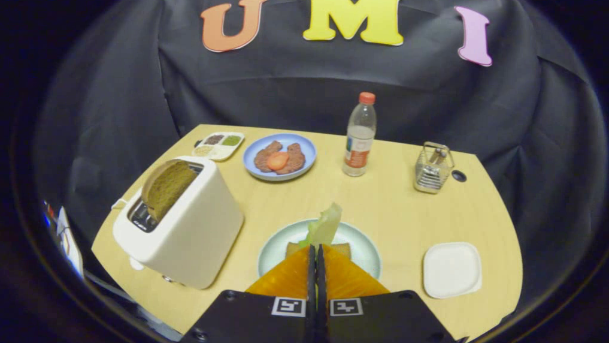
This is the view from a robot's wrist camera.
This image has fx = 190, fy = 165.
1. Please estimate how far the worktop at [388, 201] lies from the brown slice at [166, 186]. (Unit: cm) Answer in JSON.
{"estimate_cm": 44.1}
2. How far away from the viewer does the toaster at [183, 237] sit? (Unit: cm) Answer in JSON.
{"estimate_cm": 20.6}
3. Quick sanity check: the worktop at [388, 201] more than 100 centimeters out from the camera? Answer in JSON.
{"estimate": false}
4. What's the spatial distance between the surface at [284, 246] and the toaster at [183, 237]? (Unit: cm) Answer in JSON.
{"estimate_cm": 18.0}
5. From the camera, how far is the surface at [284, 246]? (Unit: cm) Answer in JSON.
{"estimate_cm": 32.4}
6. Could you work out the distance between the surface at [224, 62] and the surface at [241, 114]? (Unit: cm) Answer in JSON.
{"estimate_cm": 28.8}
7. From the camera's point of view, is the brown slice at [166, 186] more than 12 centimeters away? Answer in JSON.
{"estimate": true}
